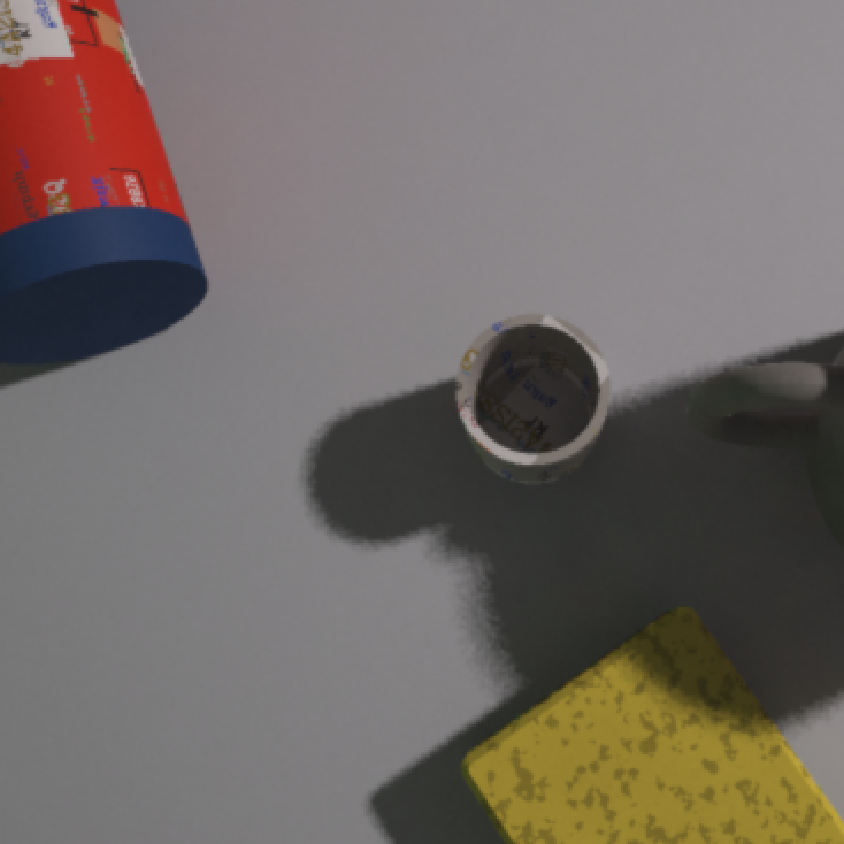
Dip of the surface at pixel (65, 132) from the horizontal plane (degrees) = 27
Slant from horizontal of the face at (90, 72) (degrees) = 49
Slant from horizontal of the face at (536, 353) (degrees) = 88
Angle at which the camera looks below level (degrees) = 78
